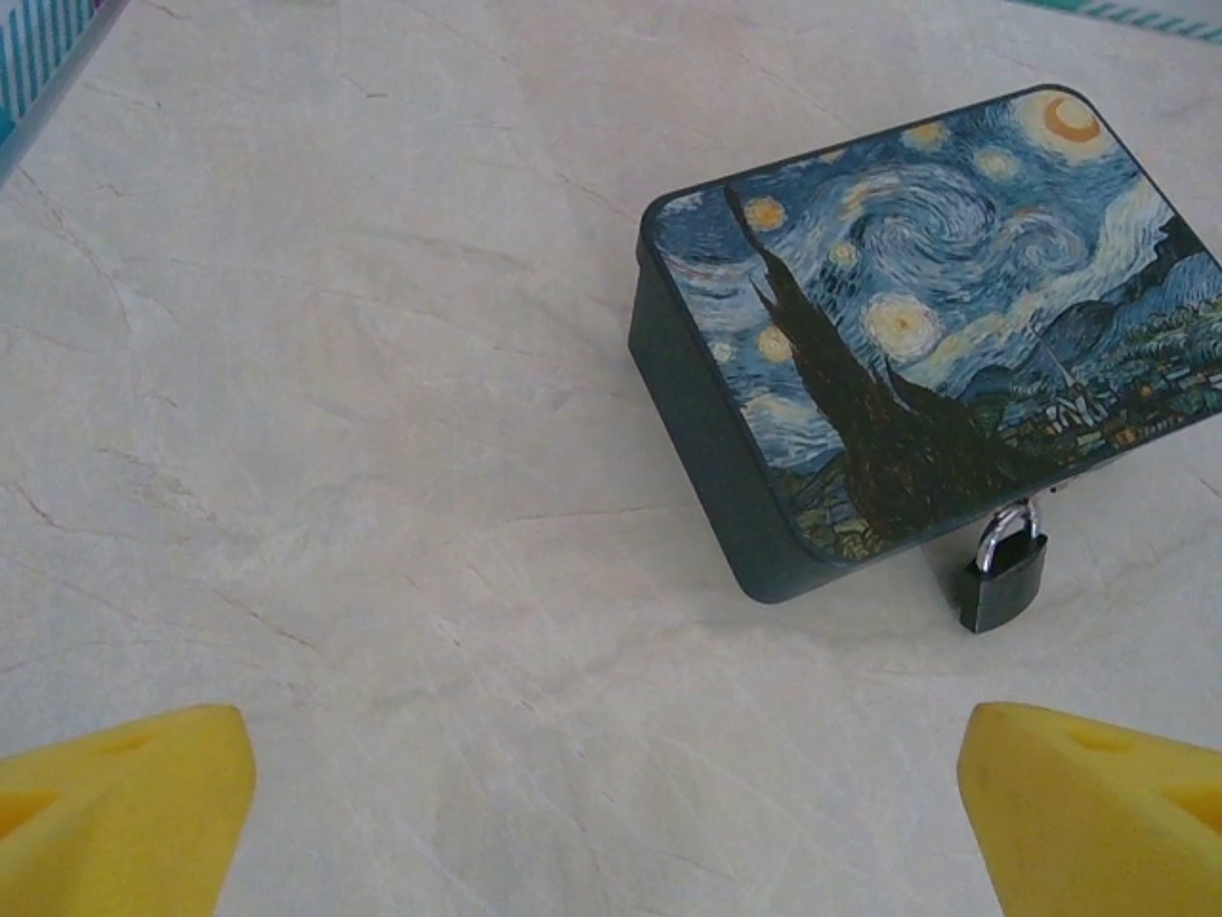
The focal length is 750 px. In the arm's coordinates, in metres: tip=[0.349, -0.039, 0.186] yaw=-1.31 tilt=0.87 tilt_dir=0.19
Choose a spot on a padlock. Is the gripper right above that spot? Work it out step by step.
Padlock: pixel (1003, 575)
Where the gripper would land: (563, 771)
Gap right in the picture ≈ 0.144 m
Gap up in the picture ≈ 0.058 m
Picture right, in the arm's axes = (cos(yaw), sin(yaw)) = (cos(-1.31), sin(-1.31)) = (0.258, -0.966)
Picture up, in the arm's axes = (-sin(yaw), cos(yaw)) = (0.966, 0.258)
Move = gap right × picture right + gap up × picture up = 0.144 × (0.258, -0.966) + 0.058 × (0.966, 0.258) = (0.093, -0.124) m
Target = tip + move = (0.349, -0.039) + (0.093, -0.124) = (0.442, -0.163) m
Length of the move = √(0.093² + (-0.124)²) = 0.155 m
Lined up (within 0.02 m)? 0.155 ≥ 0.02, so no
